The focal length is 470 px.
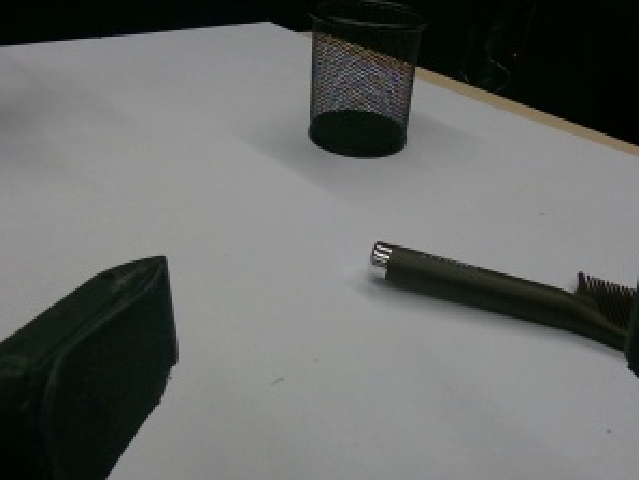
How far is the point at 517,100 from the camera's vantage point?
2.04 meters

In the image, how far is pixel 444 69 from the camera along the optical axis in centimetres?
171.4

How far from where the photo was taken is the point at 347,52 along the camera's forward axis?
0.32 metres

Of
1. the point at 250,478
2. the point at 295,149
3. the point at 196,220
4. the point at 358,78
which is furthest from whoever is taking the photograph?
the point at 295,149

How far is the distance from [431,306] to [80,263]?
18.3 centimetres

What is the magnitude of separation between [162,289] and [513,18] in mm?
2156

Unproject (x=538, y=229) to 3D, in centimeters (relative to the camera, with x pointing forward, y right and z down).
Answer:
(29.6, 14.5, -0.7)

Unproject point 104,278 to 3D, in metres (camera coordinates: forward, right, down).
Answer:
(0.077, -0.034, 0.006)

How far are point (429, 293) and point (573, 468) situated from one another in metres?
0.10

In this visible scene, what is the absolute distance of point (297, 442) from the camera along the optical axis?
17.6 cm

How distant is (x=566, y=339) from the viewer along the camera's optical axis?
0.724 feet

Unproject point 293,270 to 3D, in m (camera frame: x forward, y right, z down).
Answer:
(0.256, -0.013, 0.016)

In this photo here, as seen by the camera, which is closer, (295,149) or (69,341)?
(69,341)

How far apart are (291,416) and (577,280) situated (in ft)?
0.59

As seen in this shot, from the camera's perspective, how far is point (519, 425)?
7.20 inches

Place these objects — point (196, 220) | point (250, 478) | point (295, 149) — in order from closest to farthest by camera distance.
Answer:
point (250, 478), point (196, 220), point (295, 149)

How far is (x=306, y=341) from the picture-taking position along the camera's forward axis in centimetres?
21.6

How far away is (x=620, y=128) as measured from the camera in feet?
5.43

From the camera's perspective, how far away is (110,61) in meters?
0.52

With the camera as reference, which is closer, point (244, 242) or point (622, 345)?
point (622, 345)

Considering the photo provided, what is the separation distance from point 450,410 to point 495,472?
2.9 cm

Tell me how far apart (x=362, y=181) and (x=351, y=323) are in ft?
0.46
